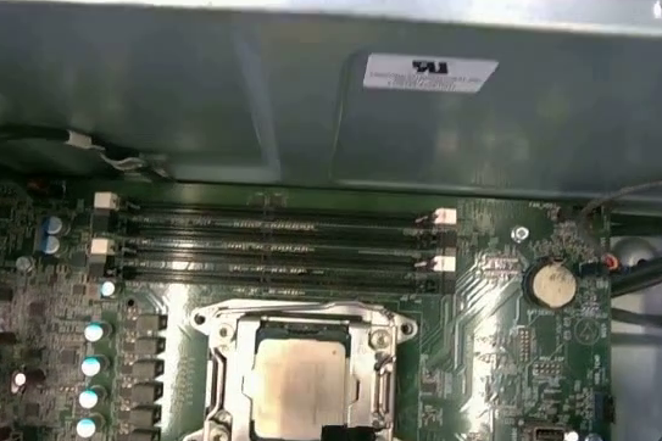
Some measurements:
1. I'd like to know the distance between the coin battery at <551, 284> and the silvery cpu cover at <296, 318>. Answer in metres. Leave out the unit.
0.116
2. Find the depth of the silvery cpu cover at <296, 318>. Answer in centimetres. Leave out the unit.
21.5
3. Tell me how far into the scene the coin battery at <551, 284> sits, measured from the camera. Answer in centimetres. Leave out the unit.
21.8
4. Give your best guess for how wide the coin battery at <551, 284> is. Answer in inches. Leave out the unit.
0.9
